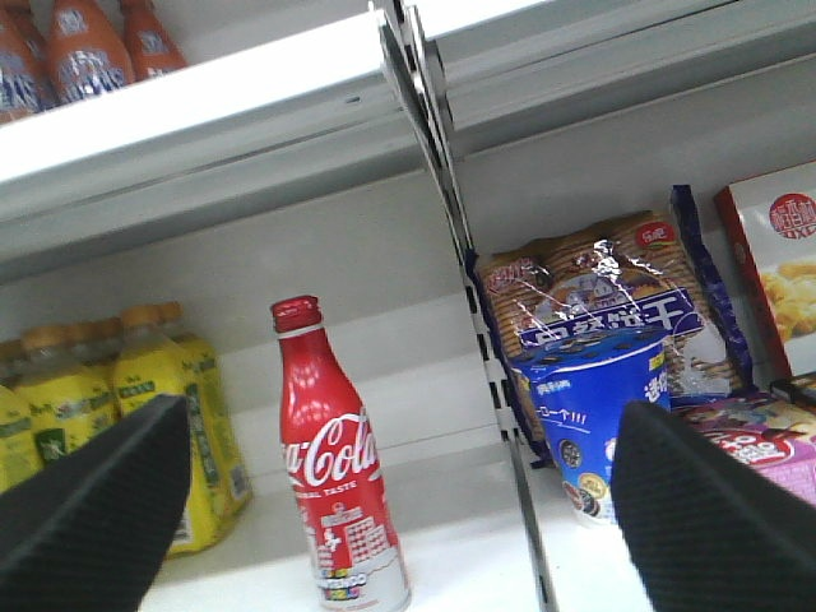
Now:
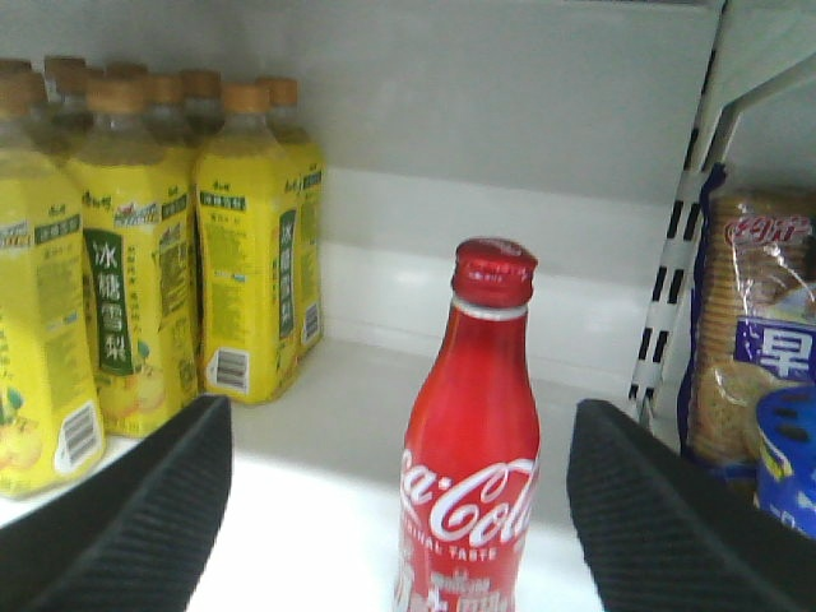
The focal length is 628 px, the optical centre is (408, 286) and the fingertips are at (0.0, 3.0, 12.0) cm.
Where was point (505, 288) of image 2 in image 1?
[301, 314]
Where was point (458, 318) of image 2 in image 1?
[283, 344]
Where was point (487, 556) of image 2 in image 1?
[350, 486]
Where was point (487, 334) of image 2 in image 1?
[301, 344]
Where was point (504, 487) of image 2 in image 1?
[342, 433]
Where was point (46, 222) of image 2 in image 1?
[5, 422]
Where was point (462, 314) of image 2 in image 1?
[283, 340]
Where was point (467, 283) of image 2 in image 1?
[280, 321]
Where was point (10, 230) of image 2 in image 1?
out of view
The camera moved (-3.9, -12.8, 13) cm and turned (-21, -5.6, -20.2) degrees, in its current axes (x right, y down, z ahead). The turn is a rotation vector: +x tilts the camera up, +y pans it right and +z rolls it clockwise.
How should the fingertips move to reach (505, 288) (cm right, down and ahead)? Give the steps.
Match in image 1: (301, 314)
Lens distortion: small
Corrected for the turn = (301, 314) rotated by (21, 5.6, 20.2) degrees = (397, 52)
Parallax in y = 52 - 288 = -236 px
Pixels from centre = 52 - 286 = -234 px
Depth = (focal length × move down - pixels from centre × move ahead) / parallax = (628 × (-12.8) - (-234) × 13) / (-236) = (-8038.4 - (-3042)) / (-236) = -4996.4 / (-236) = 21.2 cm
Right of the camera = (x - centre x) × depth / focal length = (505 - 408) × 21.2 / 628 = 3.3 cm
Down from the camera = (y - centre y) × depth / focal length = (288 - 286) × 21.2 / 628 = 0.1 cm
From the fingertips = (right, down, depth) - fingertips = (3.3, 0.1, 21.2) - (0.0, 3.0, 12.0) = (3.3, -2.9, 9.2) cm
Between the fingers? no
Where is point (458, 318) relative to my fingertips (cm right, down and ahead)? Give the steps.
Match in image 1: (283, 344)
Lens distortion: small
Corrected for the turn = (283, 344) rotated by (21, 5.6, 20.2) degrees = (370, 77)
Parallax in y = 77 - 318 = -241 px
Pixels from centre = 77 - 286 = -209 px
Depth = (focal length × move down - pixels from centre × move ahead) / parallax = (628 × (-12.8) - (-209) × 13) / (-241) = (-8038.4 - (-2717)) / (-241) = -5321.4 / (-241) = 22.1 cm
Right of the camera = (x - centre x) × depth / focal length = (458 - 408) × 22.1 / 628 = 1.8 cm
Down from the camera = (y - centre y) × depth / focal length = (318 - 286) × 22.1 / 628 = 1.1 cm
From the fingertips = (right, down, depth) - fingertips = (1.8, 1.1, 22.1) - (0.0, 3.0, 12.0) = (1.8, -1.9, 10.1) cm
Between the fingers? no
